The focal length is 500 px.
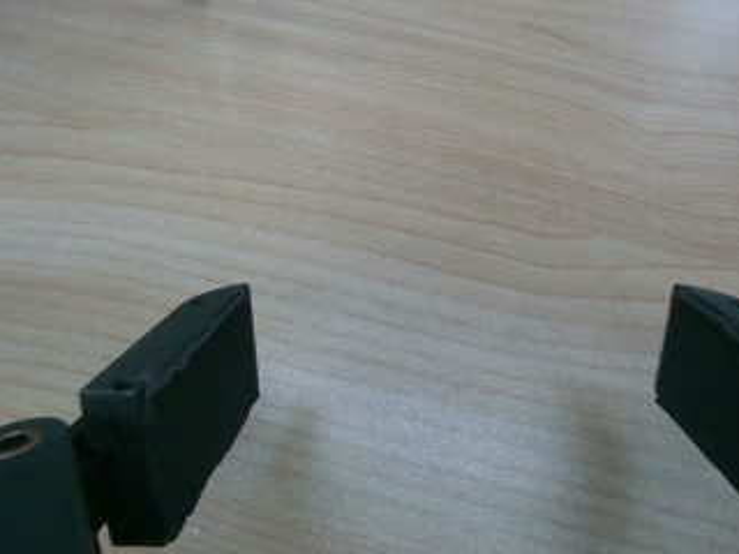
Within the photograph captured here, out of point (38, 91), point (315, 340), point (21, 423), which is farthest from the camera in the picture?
point (38, 91)

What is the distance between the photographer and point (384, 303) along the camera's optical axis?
0.134 metres

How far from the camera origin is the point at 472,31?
18.7cm

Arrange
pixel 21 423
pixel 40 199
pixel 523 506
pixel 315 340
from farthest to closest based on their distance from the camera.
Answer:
pixel 40 199, pixel 315 340, pixel 523 506, pixel 21 423

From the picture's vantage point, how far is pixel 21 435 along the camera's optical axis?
6.4 centimetres

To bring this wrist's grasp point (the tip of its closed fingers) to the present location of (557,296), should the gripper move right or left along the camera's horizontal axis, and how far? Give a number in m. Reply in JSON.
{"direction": "right", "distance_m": 0.032}

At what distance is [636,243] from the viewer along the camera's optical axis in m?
0.136

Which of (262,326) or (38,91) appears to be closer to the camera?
(262,326)

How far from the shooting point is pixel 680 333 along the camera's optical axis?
82mm

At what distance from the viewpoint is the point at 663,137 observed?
0.504 ft

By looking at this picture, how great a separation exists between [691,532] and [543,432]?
0.119ft

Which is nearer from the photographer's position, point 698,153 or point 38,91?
point 698,153

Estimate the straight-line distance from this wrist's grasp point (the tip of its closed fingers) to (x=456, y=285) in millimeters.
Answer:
25

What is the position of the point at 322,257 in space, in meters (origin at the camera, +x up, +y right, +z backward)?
(0.006, -0.013, -0.143)

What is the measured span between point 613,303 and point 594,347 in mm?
14

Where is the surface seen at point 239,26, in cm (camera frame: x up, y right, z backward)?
(9.7, -5.0, -19.8)

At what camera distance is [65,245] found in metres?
0.152

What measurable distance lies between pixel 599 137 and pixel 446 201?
56 millimetres

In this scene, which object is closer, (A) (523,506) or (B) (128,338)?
(A) (523,506)

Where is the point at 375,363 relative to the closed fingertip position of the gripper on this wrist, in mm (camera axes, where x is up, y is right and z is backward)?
(-15, -17, -16)

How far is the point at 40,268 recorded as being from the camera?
0.489ft

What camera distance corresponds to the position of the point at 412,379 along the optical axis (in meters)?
0.124

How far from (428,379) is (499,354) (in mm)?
19

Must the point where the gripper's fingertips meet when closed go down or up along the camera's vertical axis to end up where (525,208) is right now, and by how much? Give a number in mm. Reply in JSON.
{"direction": "up", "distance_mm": 27}

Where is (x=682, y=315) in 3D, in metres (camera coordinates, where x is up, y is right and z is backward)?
(-0.007, 0.054, -0.081)

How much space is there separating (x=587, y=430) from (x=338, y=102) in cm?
12.8
